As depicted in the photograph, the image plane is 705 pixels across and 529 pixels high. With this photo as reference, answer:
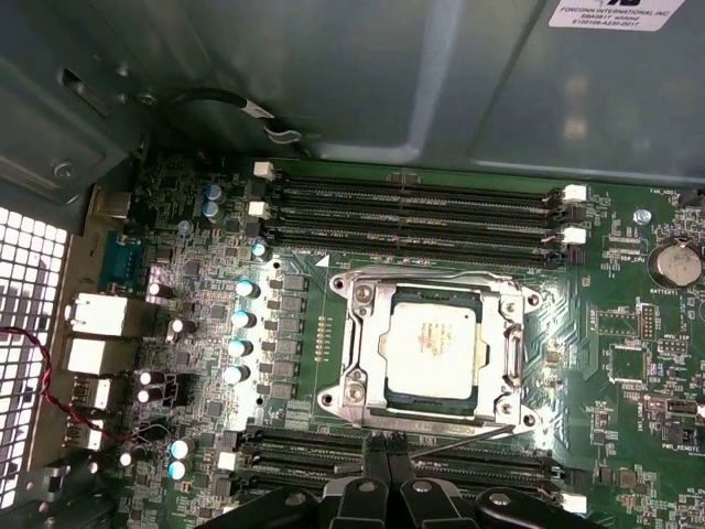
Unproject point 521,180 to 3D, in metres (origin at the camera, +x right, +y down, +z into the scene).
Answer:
(0.086, -0.046, 0.218)

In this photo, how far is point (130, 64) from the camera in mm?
159

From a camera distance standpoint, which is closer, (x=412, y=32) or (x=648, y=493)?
(x=412, y=32)

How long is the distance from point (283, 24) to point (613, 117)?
12.7 centimetres

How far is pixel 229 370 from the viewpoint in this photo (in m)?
0.204

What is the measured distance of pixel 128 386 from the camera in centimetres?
21.2

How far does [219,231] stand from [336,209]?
6.1 centimetres

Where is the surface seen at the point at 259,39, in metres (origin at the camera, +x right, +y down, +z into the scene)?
(-0.031, -0.079, 0.147)

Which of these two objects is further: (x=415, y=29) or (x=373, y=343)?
(x=373, y=343)

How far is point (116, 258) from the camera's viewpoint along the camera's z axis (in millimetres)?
214

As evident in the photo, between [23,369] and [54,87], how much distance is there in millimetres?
108

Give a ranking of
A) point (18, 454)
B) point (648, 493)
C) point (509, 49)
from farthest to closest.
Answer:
1. point (648, 493)
2. point (18, 454)
3. point (509, 49)

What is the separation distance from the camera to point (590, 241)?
0.214 metres

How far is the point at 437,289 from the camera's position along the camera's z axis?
0.697 ft

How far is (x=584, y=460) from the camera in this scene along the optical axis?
198mm

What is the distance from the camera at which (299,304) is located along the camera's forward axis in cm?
20.9

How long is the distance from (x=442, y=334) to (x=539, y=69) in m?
0.114

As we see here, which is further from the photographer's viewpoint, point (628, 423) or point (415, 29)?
point (628, 423)

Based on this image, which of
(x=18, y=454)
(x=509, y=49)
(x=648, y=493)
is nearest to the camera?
(x=509, y=49)

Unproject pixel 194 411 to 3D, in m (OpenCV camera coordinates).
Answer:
(-0.075, 0.068, 0.209)

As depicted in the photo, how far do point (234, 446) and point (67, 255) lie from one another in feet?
0.361

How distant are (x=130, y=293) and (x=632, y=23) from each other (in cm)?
22.8

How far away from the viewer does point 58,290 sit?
0.185 m
